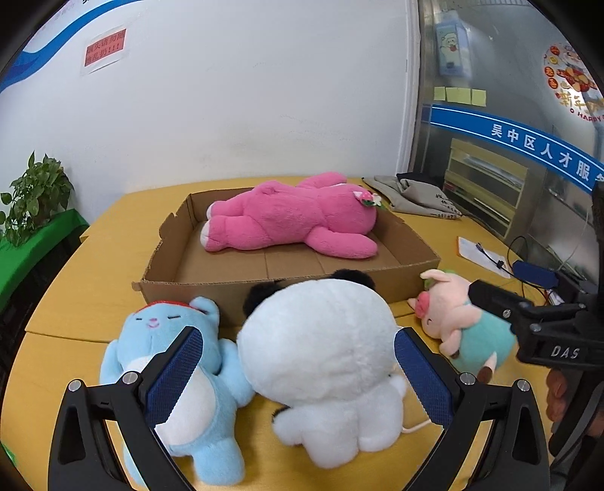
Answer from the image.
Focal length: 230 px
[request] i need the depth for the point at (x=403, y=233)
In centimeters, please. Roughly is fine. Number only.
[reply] 43
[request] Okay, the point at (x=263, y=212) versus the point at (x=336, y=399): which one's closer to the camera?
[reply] point at (x=336, y=399)
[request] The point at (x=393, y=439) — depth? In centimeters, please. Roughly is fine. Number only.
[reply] 17
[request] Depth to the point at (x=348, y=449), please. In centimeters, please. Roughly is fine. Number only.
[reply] 16
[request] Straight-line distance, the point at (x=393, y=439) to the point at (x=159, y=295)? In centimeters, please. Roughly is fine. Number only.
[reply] 31
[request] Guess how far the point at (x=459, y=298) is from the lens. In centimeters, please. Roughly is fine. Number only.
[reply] 25
